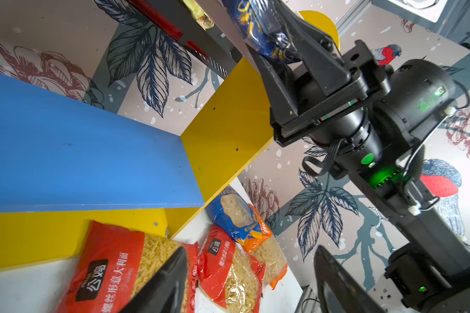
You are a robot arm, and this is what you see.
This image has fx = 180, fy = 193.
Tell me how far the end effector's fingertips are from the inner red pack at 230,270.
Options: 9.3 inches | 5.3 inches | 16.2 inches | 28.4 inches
16.2 inches
